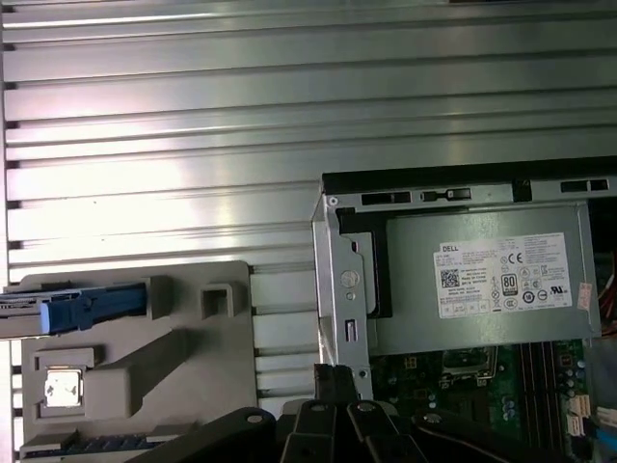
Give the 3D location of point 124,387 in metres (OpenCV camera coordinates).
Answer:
(-0.107, 0.088, 0.220)

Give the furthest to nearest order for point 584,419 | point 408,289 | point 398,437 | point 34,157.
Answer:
1. point 34,157
2. point 584,419
3. point 408,289
4. point 398,437

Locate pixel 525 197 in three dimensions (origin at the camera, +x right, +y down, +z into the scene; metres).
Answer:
(0.120, -0.022, 0.209)

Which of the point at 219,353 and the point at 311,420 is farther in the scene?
the point at 219,353

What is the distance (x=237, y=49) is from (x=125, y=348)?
0.31 m

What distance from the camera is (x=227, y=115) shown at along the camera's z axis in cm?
37.9

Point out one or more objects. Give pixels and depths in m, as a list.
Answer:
- grey holder (145, 375): 0.250 m
- desk (192, 145): 0.377 m

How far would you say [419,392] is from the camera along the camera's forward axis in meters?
0.35

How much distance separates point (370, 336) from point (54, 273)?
1.047 ft

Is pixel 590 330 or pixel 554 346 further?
pixel 554 346

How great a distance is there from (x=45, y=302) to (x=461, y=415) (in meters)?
0.34

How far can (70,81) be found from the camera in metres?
0.38

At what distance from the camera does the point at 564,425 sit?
0.35 meters

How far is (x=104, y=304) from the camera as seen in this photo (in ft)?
0.85

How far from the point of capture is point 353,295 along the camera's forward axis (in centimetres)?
19.9

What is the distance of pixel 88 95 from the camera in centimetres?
37.7

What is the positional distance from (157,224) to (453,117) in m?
0.31

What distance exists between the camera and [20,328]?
0.21m
